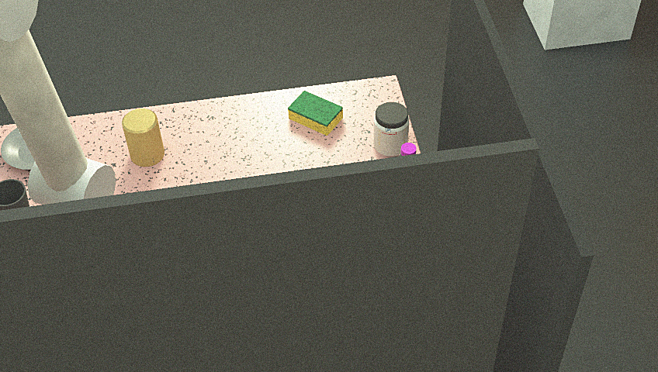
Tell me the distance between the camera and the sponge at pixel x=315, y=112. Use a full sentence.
The camera sees the sponge at pixel x=315, y=112 at a depth of 2.1 metres.
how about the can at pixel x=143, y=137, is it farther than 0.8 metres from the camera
Yes
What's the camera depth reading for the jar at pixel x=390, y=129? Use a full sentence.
The camera is separated from the jar at pixel x=390, y=129 by 2.0 metres.
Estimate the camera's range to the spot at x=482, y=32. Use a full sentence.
In this image, the depth of the spot at x=482, y=32 is roughly 1.9 metres.
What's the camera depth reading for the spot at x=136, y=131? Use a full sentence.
From the viewpoint of this photo, the spot at x=136, y=131 is 2.0 metres away.
